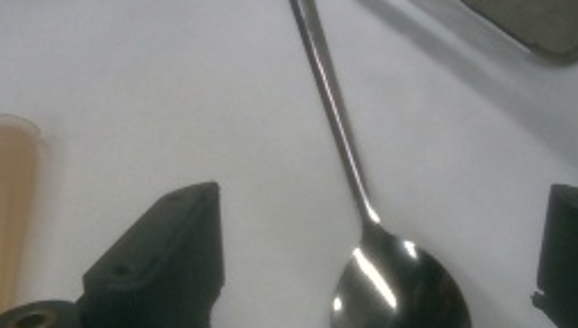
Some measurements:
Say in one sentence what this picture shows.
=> A shiny metal spoon lies on a pale surface between the dark jaws of a gripper.
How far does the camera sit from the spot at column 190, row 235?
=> 84 mm
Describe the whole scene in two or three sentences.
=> A shiny metal spoon with a slim handle rests on a plain, pale surface, with its bowl toward the bottom of the picture. Dark gripper jaws come in at the lower left and the right edge. A tan object with a rounded end is partly visible at the left, and the corner of a dark object shows at the top right.
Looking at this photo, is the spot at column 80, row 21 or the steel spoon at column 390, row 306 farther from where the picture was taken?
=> The spot at column 80, row 21
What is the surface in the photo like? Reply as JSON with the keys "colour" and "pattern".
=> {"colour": "pale grey-white", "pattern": "plain"}
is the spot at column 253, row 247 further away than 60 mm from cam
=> Yes
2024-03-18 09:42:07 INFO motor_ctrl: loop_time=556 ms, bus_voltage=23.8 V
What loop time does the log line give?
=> 556 ms
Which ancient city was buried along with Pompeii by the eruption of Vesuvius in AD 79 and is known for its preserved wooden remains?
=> The city was Herculaneum.
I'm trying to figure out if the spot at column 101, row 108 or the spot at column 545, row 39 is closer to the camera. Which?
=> The spot at column 545, row 39
